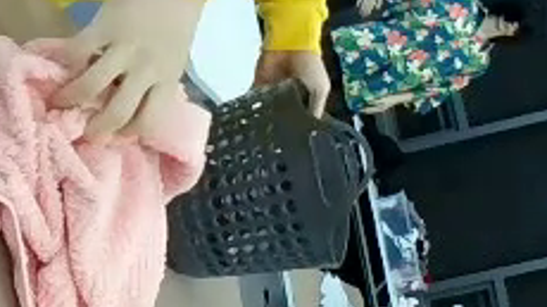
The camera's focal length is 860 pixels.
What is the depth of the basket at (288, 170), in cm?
99.6
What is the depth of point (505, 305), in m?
4.241
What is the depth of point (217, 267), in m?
1.030
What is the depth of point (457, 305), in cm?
434.3
